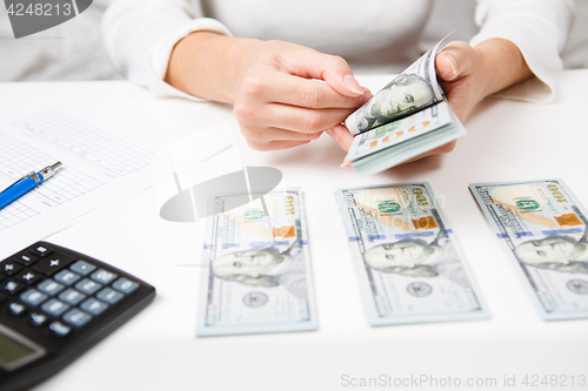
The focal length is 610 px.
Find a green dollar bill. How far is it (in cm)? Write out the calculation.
Location: (256, 267)
Edge pixels: (249, 332), (266, 194)
Apparent span = √((266 - 249)² + (332 - 194)²) = 139 px
Physical span ≈ 8.6 cm
Distance from the camera = focal length · physical span / apparent span = 610 · 8.6 / 139 = 37.7 cm
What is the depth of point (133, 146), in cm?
51.3
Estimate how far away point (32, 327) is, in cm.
33.0
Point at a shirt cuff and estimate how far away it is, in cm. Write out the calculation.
Location: (165, 54)
Edge pixels: (149, 89), (206, 18)
Apparent span = √((206 - 149)² + (89 - 18)²) = 91 px
Physical span ≈ 8.7 cm
Distance from the camera = focal length · physical span / apparent span = 610 · 8.7 / 91 = 58.3 cm
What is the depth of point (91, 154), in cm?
50.3
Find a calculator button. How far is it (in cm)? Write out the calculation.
Location: (52, 264)
Edge pixels: (33, 269), (73, 260)
Apparent span = √((73 - 33)² + (269 - 260)²) = 41 px
Physical span ≈ 2.5 cm
Distance from the camera = focal length · physical span / apparent span = 610 · 2.5 / 41 = 37.2 cm
